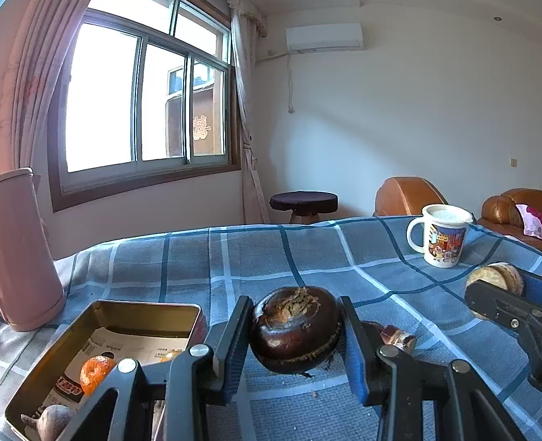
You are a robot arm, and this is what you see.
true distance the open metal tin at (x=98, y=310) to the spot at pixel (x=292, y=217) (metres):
2.1
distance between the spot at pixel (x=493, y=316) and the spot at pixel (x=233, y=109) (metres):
2.5
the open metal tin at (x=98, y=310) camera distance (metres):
0.2
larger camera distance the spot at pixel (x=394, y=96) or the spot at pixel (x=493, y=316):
spot at pixel (x=394, y=96)
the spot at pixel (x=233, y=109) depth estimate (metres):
2.3
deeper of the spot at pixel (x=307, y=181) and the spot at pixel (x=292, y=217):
spot at pixel (x=307, y=181)
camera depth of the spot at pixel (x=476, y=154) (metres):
1.9
